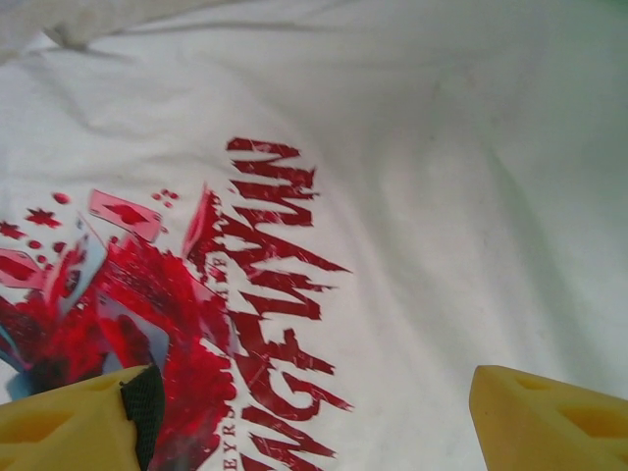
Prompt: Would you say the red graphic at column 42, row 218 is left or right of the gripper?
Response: left

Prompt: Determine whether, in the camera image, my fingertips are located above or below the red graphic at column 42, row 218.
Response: below

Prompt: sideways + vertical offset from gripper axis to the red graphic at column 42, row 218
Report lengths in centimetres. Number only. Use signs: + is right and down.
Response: (-20.6, 3.9)

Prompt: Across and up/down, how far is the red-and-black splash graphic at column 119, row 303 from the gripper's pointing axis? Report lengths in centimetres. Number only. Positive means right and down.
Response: (-12.8, 7.5)

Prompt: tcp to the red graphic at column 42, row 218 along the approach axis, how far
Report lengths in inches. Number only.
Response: 7.9

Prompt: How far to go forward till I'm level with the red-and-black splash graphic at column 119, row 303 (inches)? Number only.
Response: 5.5

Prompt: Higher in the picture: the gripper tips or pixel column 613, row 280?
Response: pixel column 613, row 280

